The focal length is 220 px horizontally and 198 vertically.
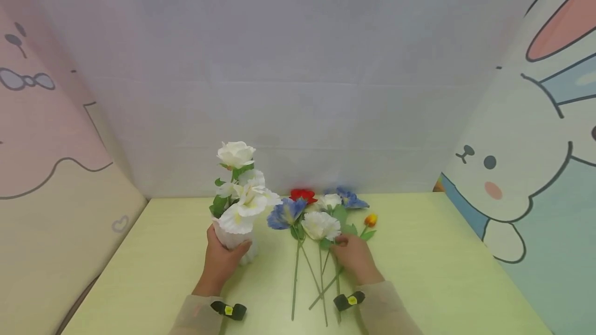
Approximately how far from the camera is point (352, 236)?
21.29 inches

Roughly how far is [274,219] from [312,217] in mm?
127

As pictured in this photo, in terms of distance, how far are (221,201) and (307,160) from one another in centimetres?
27.7

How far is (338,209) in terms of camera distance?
2.131 feet

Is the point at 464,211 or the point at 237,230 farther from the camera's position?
the point at 464,211

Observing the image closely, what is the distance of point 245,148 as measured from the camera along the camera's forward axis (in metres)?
0.417

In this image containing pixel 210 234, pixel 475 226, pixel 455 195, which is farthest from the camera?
pixel 455 195

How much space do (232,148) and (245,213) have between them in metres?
0.134

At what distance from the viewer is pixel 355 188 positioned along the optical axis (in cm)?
71.9

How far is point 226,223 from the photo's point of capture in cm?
40.2

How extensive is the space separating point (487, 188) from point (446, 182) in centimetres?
16.4

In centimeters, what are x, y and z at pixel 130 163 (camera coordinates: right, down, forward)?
(-49.8, -1.3, 65.6)

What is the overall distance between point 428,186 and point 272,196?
1.850 ft

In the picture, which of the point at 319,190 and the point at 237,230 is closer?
the point at 237,230

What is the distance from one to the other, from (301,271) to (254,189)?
0.292 metres

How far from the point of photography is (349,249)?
506 millimetres

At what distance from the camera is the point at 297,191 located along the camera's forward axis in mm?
693

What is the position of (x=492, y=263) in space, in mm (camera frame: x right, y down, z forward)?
(485, 267, 558)

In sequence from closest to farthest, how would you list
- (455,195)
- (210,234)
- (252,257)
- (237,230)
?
(237,230), (210,234), (252,257), (455,195)

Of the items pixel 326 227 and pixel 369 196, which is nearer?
pixel 326 227

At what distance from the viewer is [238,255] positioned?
46.7 cm

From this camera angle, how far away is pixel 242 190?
1.349ft

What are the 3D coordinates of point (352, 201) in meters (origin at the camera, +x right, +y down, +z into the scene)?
(0.161, 0.114, 0.665)
